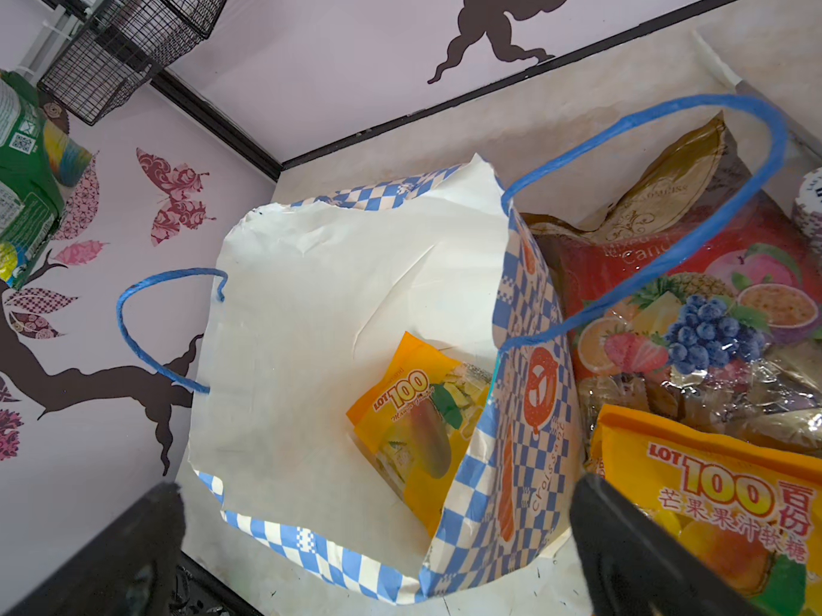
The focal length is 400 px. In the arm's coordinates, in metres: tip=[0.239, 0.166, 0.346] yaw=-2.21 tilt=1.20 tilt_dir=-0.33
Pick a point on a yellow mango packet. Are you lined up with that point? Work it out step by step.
Yellow mango packet: at (414, 418)
Where the gripper would land if lowered vertically: (635, 550)
Gap right in the image ≈ -0.159 m
Gap up in the image ≈ 0.112 m
Image right, in the arm's axes = (cos(yaw), sin(yaw)) = (cos(-2.21), sin(-2.21)) = (-0.597, -0.803)
Image up, in the arm's axes = (-sin(yaw), cos(yaw)) = (0.803, -0.597)
Move = gap right × image right + gap up × image up = -0.159 × (-0.597, -0.803) + 0.112 × (0.803, -0.597) = (0.185, 0.061) m
Target = tip + move = (0.239, 0.166) + (0.185, 0.061) = (0.424, 0.227) m
Length of the move = √(0.185² + 0.061²) = 0.195 m
Lined up (within 0.02 m)? 0.195 ≥ 0.02, so no
